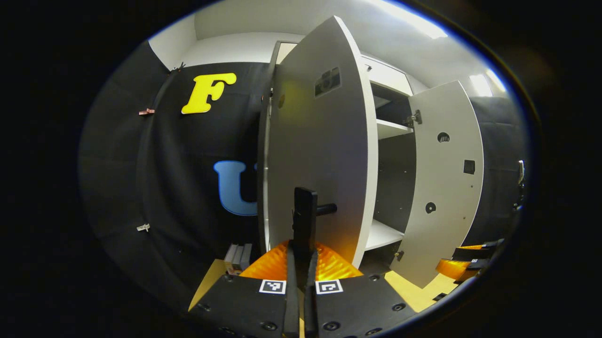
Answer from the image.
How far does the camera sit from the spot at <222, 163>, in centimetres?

63.2 cm or so.

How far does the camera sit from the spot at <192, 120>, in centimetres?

58.1 cm or so.

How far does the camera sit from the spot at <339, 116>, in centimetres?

13.0 cm or so.

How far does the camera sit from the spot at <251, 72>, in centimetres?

63.6 cm or so.

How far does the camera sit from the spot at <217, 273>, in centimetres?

50.2 cm or so.

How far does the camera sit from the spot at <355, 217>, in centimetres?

11.2 cm or so.

